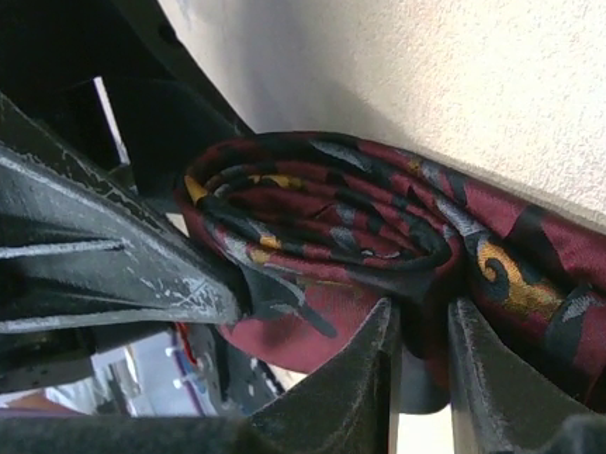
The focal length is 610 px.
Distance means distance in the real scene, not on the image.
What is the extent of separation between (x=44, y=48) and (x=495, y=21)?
146mm

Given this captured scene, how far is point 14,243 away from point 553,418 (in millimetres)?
155

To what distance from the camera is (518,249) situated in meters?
0.125

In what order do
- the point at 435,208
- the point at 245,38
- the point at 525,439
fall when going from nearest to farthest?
the point at 525,439
the point at 435,208
the point at 245,38

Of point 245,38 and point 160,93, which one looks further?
point 245,38

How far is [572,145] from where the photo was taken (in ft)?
0.369

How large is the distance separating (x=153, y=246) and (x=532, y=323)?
0.316 feet

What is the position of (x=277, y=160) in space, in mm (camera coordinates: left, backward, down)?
(6, -188, -19)

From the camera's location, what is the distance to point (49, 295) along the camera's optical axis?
19.2cm

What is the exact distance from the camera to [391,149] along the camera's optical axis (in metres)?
0.165

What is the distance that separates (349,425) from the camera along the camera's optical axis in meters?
0.073

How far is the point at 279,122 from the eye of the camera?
24.0 centimetres

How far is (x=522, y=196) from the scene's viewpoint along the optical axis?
12.9 centimetres

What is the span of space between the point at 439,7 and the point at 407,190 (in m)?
0.045

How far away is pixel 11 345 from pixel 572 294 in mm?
369

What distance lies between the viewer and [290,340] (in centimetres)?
16.5

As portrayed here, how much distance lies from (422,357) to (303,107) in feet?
0.352

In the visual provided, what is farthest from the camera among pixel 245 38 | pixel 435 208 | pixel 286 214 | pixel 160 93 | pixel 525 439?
pixel 245 38

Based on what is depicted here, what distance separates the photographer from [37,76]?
0.208 metres

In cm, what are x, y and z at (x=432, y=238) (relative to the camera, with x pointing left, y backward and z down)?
(-3.1, -14.5, 0.3)

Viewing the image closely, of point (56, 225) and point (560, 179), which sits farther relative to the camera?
point (56, 225)

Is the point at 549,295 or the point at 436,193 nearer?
the point at 549,295

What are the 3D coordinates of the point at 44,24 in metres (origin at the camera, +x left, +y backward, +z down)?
(0.077, -0.209, -0.062)
